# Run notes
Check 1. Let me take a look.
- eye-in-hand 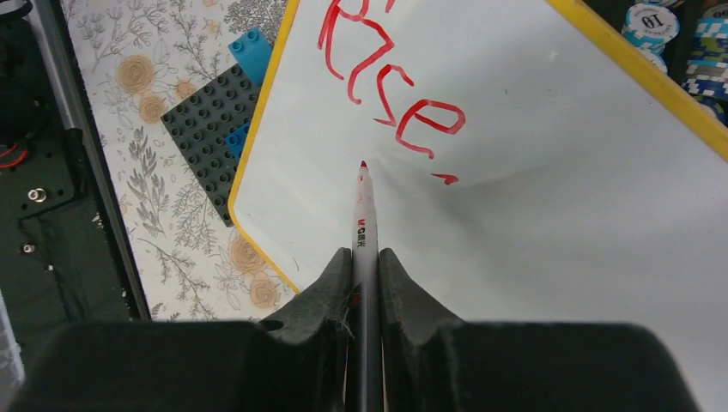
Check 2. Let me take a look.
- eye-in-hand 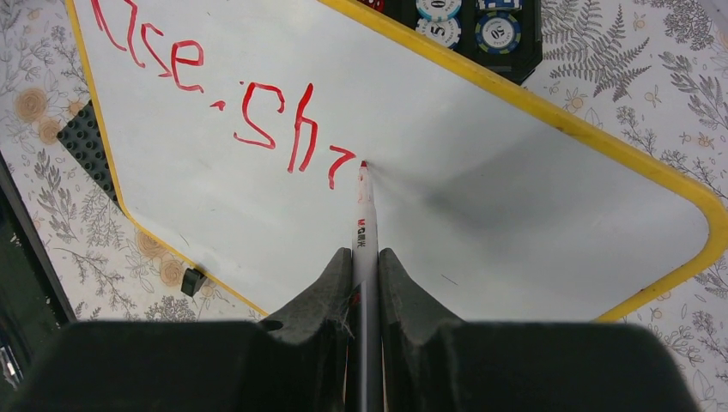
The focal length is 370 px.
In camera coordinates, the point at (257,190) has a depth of 24.0 centimetres.
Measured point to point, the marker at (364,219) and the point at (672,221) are 11.8 centimetres apart.
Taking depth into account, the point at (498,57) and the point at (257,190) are 23.4 centimetres apart.
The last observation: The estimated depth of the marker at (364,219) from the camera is 14.9 centimetres.
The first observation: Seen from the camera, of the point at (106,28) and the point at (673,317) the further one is the point at (106,28).
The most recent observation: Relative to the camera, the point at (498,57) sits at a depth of 32.0 centimetres.
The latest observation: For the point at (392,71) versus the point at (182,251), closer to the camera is the point at (392,71).
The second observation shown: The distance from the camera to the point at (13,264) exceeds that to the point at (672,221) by 25.8 centimetres.
